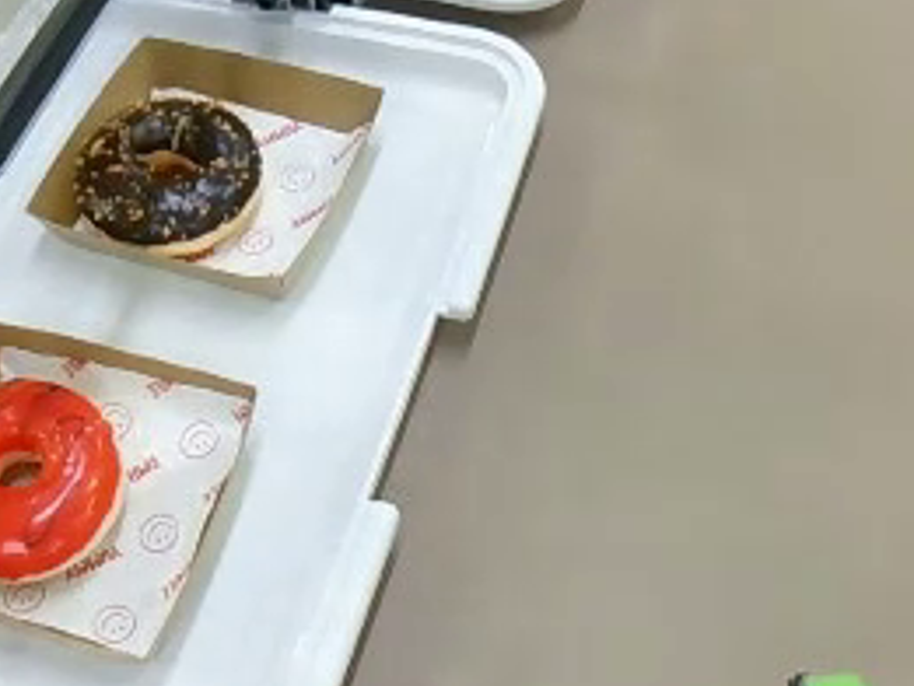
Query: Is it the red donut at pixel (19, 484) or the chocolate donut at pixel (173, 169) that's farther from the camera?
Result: chocolate donut
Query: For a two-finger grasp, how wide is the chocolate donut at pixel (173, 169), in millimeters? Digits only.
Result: 91
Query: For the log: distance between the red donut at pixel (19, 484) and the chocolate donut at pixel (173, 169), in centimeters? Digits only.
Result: 17.9
